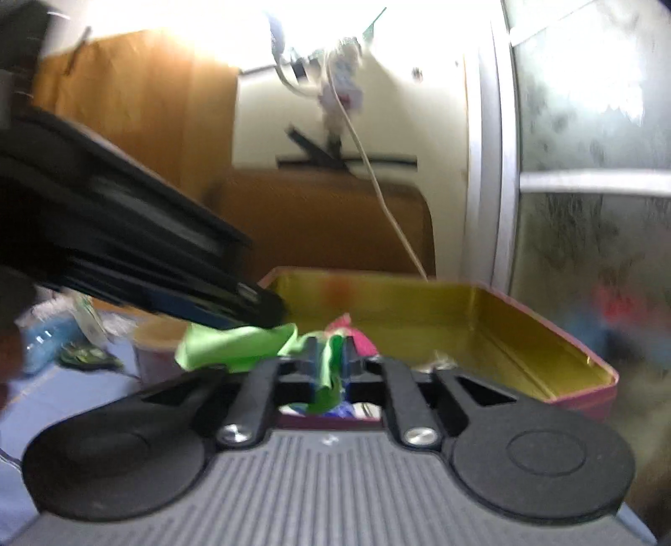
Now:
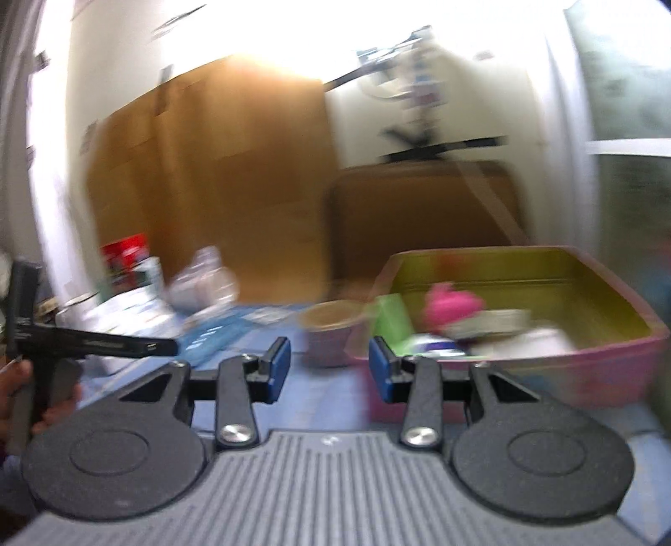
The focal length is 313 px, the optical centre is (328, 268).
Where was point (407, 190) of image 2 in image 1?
[300, 200]
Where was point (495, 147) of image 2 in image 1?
[409, 169]
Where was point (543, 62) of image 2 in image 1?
[482, 91]
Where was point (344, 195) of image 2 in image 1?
[226, 197]
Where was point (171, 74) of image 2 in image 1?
[87, 37]
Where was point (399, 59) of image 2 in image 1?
[324, 57]
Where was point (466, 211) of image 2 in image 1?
[365, 233]
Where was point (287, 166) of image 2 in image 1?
[172, 155]
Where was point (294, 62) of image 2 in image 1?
[212, 43]
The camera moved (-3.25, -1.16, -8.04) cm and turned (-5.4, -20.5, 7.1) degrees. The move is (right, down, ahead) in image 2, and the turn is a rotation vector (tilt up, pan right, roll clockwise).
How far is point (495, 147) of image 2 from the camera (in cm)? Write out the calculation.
In image 1: (409, 169)
Lens distortion: too large to triangulate
Estimated depth ≈ 47.4 cm
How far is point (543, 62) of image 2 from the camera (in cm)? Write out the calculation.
In image 1: (482, 91)
Lens distortion: too large to triangulate
Estimated depth ≈ 36.9 cm
